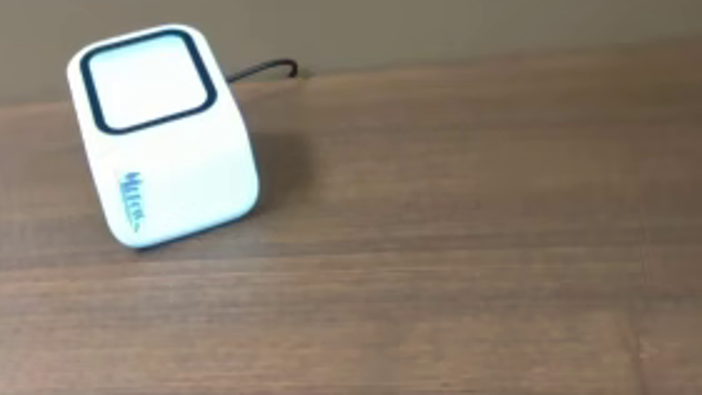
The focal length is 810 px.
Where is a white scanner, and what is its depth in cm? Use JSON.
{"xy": [166, 143], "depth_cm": 45.2}
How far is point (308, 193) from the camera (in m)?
0.488
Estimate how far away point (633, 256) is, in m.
0.390
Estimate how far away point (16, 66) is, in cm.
66.9
